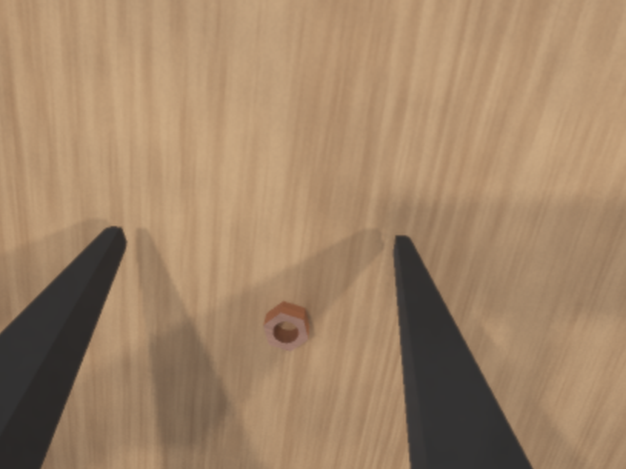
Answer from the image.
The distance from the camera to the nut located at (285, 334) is 16.6 cm.
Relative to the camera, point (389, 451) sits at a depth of 18.9 cm.
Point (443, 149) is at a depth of 13.7 cm.
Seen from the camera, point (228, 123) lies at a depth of 13.8 cm.
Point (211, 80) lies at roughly 13.3 cm from the camera.
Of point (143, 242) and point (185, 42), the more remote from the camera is point (143, 242).
